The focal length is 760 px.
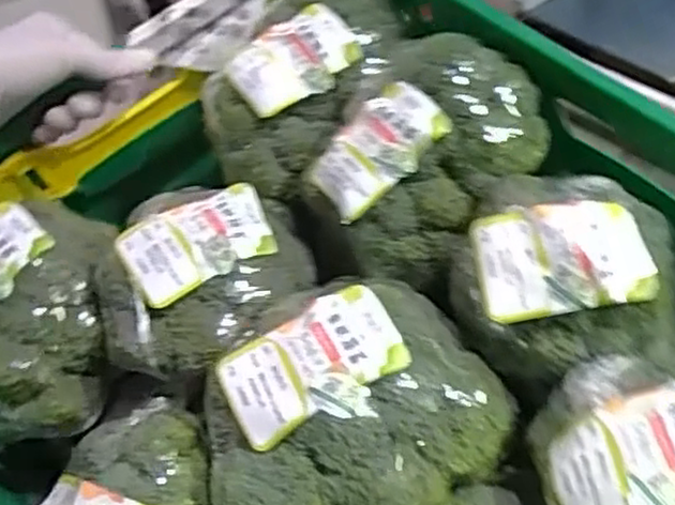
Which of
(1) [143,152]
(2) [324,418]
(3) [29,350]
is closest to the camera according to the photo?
(2) [324,418]

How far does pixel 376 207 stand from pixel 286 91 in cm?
10.6

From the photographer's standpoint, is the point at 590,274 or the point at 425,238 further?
the point at 425,238

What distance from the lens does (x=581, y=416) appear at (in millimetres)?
318

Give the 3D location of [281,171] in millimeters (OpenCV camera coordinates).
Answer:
(-35, -51, 477)

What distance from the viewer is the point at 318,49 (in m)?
0.47

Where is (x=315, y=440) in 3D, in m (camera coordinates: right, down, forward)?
(-0.009, 0.077, 0.322)

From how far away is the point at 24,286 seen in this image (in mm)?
403

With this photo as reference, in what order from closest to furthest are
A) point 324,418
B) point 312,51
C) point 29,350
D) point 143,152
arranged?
point 324,418
point 29,350
point 312,51
point 143,152

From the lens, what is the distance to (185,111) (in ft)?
1.80

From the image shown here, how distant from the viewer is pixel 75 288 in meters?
0.42

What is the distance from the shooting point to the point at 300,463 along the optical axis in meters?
0.32

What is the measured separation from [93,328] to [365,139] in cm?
17.5

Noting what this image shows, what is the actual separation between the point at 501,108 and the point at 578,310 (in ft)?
0.41

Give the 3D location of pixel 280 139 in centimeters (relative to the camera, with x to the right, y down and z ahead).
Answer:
(-3.5, -7.1, 47.4)

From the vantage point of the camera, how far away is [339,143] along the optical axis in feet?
1.40

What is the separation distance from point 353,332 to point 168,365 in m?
0.11

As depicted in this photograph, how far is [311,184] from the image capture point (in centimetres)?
43.5

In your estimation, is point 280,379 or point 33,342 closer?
point 280,379

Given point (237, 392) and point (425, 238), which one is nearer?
point (237, 392)

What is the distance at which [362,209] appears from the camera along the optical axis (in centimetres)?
40.8

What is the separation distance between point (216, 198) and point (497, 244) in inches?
6.16

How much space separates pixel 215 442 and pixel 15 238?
0.16 meters
